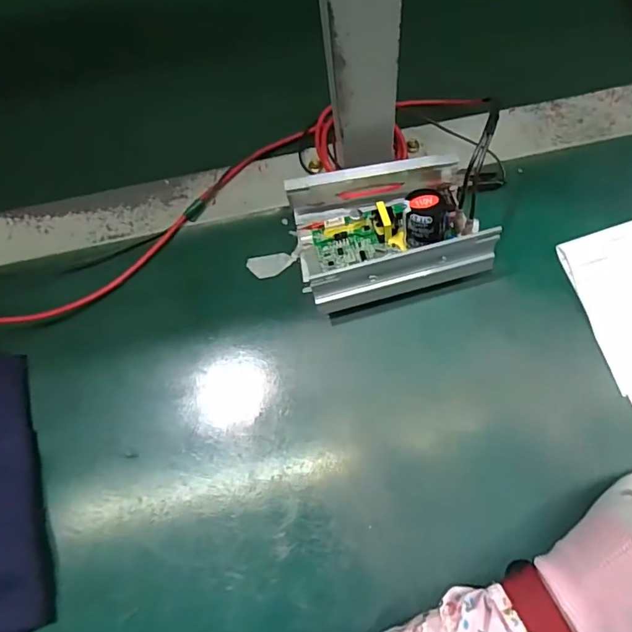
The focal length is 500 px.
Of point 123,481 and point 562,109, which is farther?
point 562,109

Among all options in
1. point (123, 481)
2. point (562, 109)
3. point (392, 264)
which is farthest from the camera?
point (562, 109)

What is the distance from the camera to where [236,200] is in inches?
16.35

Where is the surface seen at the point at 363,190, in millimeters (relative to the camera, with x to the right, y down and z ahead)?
(37, -97, 373)

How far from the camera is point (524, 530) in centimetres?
33.0

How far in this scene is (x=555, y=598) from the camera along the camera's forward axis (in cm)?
25.7

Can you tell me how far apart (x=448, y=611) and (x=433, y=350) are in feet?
0.518

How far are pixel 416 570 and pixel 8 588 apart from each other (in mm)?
256

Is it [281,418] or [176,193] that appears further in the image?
[176,193]

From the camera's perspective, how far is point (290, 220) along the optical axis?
1.323 feet

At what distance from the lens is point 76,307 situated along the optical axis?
0.394m

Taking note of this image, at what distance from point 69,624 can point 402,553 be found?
0.217 metres

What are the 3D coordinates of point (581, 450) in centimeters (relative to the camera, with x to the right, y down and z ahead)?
(18.1, 9.1, 33.2)

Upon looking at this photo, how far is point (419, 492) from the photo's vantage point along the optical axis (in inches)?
13.61

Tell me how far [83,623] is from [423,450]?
244mm

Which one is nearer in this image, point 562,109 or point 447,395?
point 447,395

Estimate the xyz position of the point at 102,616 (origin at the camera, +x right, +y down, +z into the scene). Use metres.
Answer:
(-0.135, 0.191, 0.355)

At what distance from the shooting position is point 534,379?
0.349 m

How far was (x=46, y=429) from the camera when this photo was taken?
0.383 meters

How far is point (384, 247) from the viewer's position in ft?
1.181

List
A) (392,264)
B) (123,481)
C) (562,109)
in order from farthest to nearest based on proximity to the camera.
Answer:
(562,109)
(123,481)
(392,264)

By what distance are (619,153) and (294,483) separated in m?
0.368

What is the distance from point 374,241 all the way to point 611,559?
0.237 m
